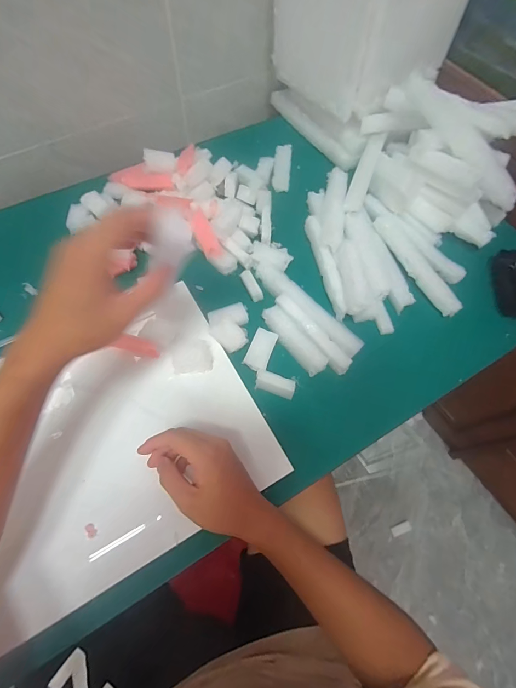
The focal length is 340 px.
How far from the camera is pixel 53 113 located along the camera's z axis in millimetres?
554

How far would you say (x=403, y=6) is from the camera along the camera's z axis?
0.471 m

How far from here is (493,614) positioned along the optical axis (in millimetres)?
953

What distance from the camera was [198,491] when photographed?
32.2 cm

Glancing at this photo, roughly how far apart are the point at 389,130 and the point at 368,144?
4.2cm

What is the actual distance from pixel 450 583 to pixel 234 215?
117.7 cm

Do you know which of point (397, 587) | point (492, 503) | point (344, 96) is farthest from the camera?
point (492, 503)

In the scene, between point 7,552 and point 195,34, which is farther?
point 195,34

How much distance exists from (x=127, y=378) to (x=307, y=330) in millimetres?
236

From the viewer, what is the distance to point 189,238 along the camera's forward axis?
508mm

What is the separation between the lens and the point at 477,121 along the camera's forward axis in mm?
470

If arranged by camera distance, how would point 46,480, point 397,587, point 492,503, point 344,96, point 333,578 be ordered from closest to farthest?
point 333,578 < point 46,480 < point 344,96 < point 397,587 < point 492,503

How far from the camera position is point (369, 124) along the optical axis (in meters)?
0.560

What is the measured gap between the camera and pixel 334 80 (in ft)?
1.738

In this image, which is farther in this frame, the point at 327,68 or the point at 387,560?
the point at 387,560

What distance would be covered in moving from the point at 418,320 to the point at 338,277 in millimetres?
130

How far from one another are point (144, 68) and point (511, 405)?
3.481 feet

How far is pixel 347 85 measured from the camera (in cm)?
51.9

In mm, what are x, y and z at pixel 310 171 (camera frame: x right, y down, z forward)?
(96, -313, 614)

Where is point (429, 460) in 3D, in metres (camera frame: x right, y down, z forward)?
(0.574, 0.392, 1.134)

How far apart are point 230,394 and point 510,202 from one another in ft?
1.650

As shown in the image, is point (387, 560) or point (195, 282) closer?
point (195, 282)

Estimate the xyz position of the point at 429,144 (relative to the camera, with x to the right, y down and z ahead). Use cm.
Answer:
(24.8, -29.0, 49.1)
